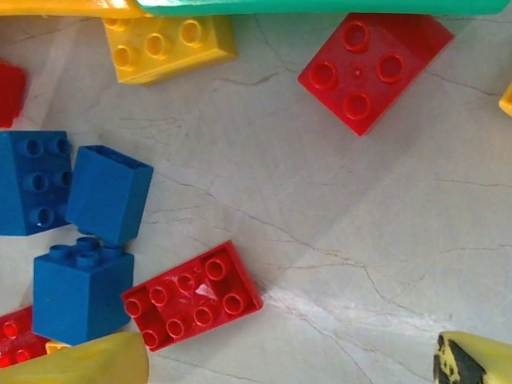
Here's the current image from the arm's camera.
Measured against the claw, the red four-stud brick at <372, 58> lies right.
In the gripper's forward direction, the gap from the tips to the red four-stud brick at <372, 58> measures 7.2 cm.
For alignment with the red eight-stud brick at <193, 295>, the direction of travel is left.
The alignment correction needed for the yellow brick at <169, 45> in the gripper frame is 4.6 cm left and 6.2 cm up.
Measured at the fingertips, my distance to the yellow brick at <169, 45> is 12.2 cm.
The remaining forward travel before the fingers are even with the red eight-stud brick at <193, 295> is 6.7 cm.
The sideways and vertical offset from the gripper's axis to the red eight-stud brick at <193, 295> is 4.1 cm left and 3.8 cm down.
